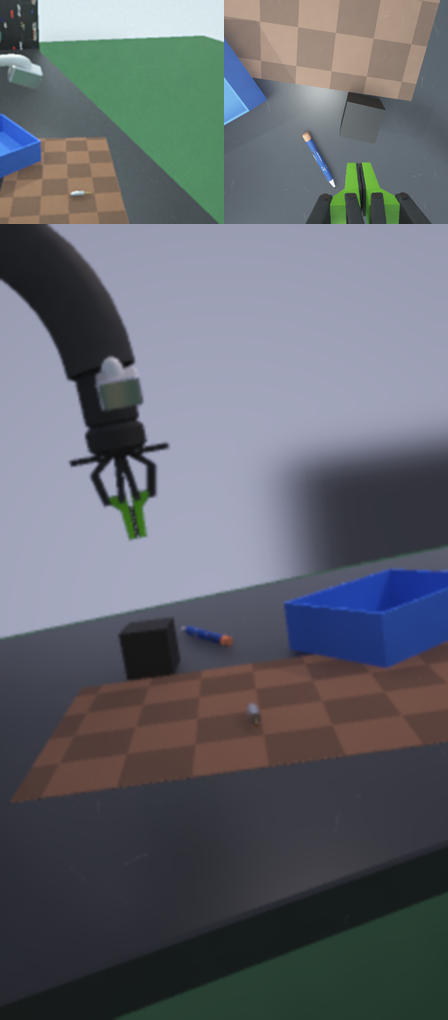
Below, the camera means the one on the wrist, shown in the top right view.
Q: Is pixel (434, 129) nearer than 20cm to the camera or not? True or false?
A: false
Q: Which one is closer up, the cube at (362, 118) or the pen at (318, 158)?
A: cube
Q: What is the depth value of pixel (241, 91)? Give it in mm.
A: 236
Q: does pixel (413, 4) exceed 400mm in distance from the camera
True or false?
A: false
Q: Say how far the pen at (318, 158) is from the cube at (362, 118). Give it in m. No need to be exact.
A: 0.12
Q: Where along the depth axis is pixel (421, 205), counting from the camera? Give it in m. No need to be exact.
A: 0.33
